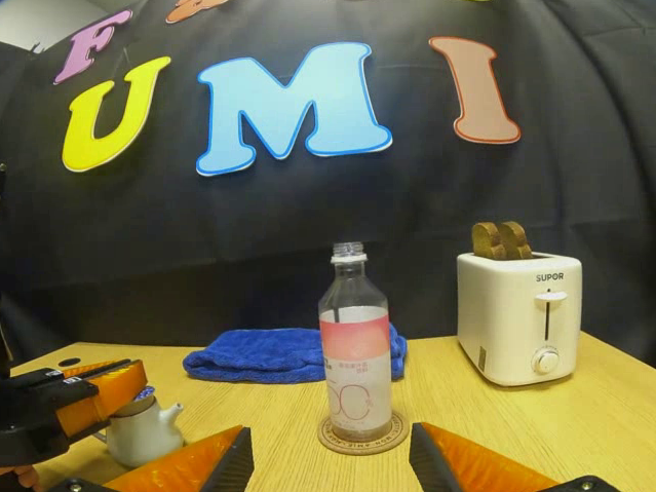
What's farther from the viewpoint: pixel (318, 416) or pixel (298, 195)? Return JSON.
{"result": "pixel (298, 195)"}

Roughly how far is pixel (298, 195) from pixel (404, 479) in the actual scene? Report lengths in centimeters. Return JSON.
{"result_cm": 48.6}

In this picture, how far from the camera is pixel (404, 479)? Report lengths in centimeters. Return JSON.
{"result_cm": 18.3}

